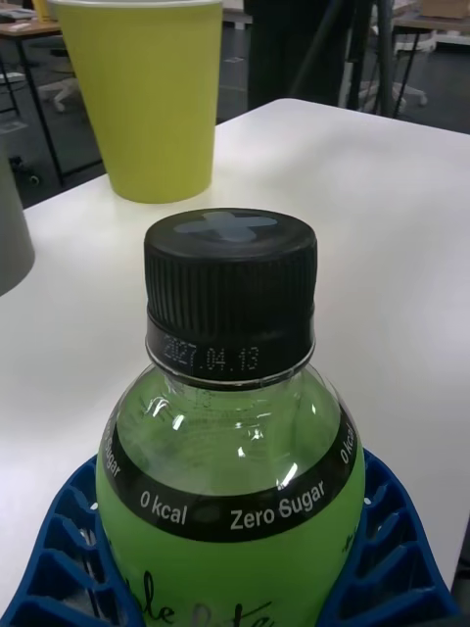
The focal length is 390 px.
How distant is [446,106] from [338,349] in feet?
13.44

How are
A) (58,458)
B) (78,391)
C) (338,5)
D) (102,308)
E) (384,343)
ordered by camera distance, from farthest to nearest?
(338,5)
(102,308)
(384,343)
(78,391)
(58,458)

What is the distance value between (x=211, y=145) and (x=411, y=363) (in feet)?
1.33

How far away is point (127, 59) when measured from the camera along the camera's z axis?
1.358ft

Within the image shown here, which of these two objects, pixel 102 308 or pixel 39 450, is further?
pixel 102 308

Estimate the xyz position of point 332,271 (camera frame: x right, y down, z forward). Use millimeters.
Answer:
(114, -50, 443)

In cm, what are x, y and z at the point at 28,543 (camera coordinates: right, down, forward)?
(-12.7, 14.2, 23.7)

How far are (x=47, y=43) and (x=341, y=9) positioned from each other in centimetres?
281.3

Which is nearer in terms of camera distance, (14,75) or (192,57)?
(192,57)

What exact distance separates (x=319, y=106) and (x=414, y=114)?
303.9 centimetres

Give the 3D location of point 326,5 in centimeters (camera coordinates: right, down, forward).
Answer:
(31.8, -105.9, 130.1)

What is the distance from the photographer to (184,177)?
1.768ft

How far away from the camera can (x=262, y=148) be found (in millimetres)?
708

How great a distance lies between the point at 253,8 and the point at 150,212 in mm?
1395

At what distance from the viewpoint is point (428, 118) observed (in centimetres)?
322.2

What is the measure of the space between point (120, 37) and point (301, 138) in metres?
0.43

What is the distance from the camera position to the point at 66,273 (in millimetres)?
433

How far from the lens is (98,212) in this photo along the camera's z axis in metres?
0.54

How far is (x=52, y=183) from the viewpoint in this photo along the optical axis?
2.23m

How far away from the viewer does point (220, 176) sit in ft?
2.04

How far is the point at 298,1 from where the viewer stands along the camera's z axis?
4.418 ft

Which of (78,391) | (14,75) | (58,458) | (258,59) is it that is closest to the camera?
(58,458)

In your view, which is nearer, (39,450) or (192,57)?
(39,450)
